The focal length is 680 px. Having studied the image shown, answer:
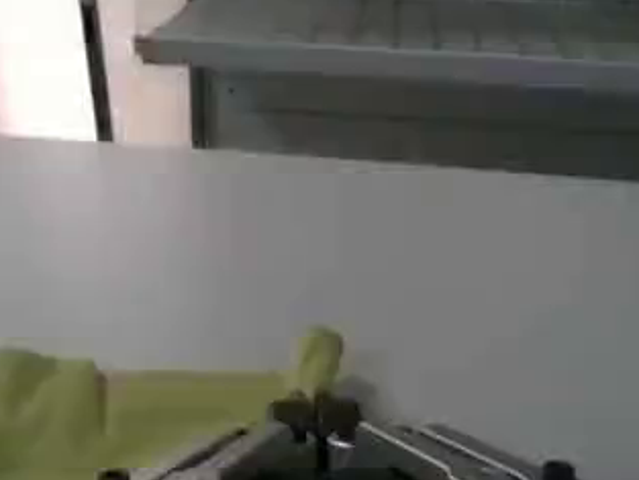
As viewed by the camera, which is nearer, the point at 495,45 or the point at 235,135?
the point at 495,45

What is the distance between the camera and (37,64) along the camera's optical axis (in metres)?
1.64

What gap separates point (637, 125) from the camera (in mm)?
1256

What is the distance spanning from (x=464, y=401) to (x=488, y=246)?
0.378 feet

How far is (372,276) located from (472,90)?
105.0 cm

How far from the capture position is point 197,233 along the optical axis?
333 mm

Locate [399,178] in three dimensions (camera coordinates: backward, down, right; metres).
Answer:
(-0.398, -0.035, 0.046)

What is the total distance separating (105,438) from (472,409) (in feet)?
0.40

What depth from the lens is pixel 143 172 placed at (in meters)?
0.40

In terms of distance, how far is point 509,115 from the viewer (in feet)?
4.21

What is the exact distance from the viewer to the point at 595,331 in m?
0.27

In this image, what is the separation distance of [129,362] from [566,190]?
0.27 m

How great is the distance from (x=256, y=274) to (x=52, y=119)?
1.57m

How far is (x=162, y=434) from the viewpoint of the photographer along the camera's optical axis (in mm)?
213

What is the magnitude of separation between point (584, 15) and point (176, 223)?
3.167ft

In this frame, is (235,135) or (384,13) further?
(235,135)

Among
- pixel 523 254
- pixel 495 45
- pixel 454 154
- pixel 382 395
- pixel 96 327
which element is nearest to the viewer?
pixel 382 395

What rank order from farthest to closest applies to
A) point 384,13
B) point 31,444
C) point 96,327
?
1. point 384,13
2. point 96,327
3. point 31,444

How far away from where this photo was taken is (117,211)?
351 millimetres

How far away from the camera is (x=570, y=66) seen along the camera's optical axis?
890 mm

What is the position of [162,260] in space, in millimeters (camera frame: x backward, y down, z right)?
(-310, 10, -73)

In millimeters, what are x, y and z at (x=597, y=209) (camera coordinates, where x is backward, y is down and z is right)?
(-370, -16, 149)

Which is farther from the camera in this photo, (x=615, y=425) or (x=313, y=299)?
(x=313, y=299)
